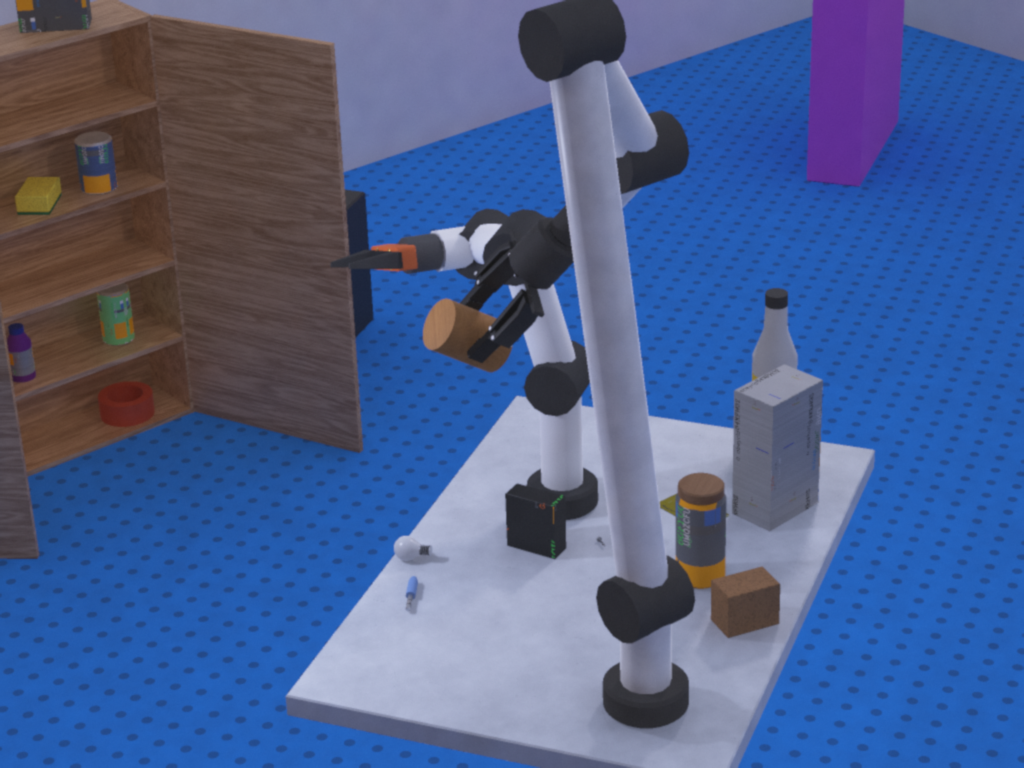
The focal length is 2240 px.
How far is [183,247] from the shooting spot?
15.066ft

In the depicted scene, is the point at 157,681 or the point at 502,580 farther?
the point at 157,681

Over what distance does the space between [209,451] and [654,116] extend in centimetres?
237.4

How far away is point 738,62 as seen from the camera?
6.58 meters

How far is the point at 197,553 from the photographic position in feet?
14.06

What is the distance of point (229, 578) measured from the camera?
4205 millimetres

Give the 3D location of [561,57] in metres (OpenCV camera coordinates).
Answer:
(0.049, -0.324, 2.220)

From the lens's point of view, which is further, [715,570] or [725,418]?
[725,418]

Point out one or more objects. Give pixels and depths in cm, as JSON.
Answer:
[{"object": "box", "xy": [745, 602], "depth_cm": 264.1}]

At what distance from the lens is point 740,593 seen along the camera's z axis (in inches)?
103.73

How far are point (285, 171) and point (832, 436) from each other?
4.076 feet

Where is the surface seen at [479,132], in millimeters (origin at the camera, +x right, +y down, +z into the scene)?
(-89, -692, 6159)

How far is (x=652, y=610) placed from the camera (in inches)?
95.93

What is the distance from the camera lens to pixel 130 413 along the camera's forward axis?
4.70 meters

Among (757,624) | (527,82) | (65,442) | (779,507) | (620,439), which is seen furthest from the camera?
(527,82)

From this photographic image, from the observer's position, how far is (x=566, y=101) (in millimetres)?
2260

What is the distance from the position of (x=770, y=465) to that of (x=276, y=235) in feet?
6.12

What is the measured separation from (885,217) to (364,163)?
54.86 inches
